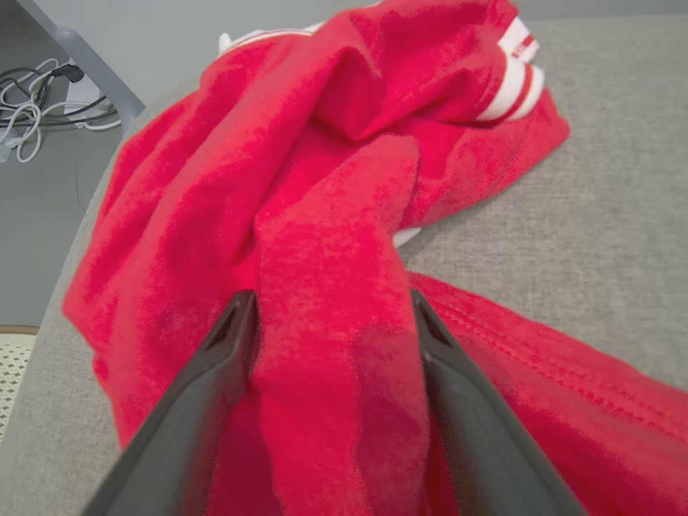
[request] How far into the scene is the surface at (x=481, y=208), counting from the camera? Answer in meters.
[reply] 0.138m
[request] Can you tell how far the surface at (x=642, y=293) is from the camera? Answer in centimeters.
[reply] 11.5cm
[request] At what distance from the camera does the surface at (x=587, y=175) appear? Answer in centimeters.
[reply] 13.7cm
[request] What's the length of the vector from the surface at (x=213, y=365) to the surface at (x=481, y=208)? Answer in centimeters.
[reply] 11.1cm
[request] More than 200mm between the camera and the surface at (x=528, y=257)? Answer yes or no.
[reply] no
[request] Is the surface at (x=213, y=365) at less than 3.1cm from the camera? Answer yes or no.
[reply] no
